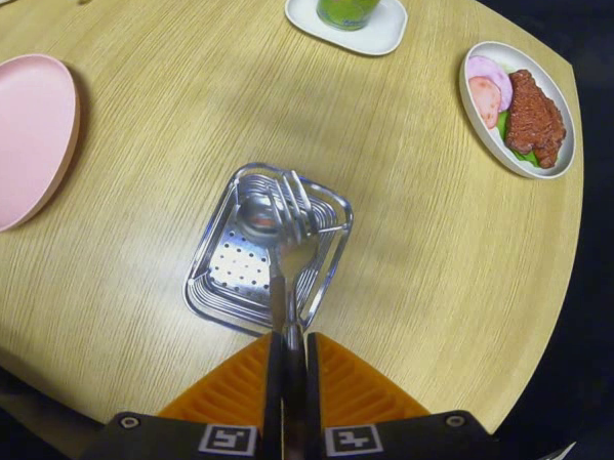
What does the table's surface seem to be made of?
It seems to be made of light-coloured wood or a wood-look laminate.
depth of the food plate located at (518, 111)
Answer in cm.
30.8 cm
Point (379, 129) — depth? Answer in cm.
30.2 cm
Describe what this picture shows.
A gripper with orange fingers holds a fork over a metal tray with a spoon in it, on a table that also has a pink plate, a dish of food and a small white tray with a green item on it.
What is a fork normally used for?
It is used for picking up and eating food.
